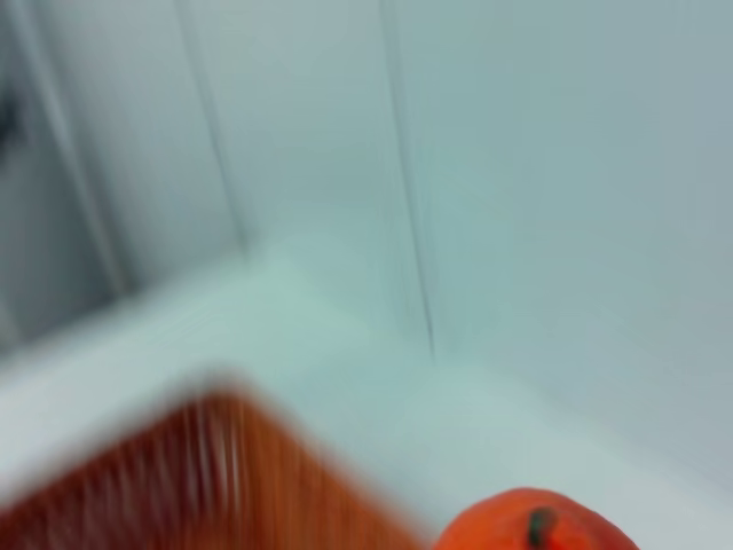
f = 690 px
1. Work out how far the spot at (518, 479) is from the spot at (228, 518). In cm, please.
19.8 centimeters.
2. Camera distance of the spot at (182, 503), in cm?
46.9 centimeters.
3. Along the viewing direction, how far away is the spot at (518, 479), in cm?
45.9 centimeters.
